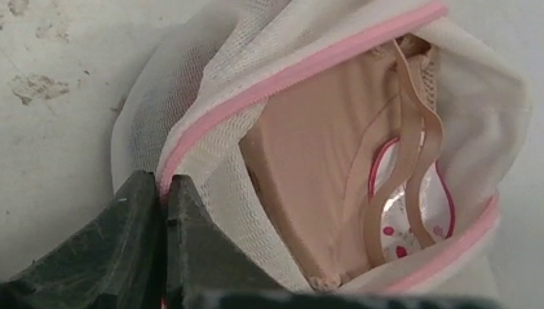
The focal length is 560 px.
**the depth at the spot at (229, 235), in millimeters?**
157 millimeters

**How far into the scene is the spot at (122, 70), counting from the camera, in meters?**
0.22 meters

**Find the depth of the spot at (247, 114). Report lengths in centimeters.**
15 centimeters

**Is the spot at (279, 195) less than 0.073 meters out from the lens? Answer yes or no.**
no

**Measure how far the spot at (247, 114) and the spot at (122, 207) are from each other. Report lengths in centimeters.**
5 centimeters

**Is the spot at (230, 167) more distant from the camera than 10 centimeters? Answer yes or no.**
yes

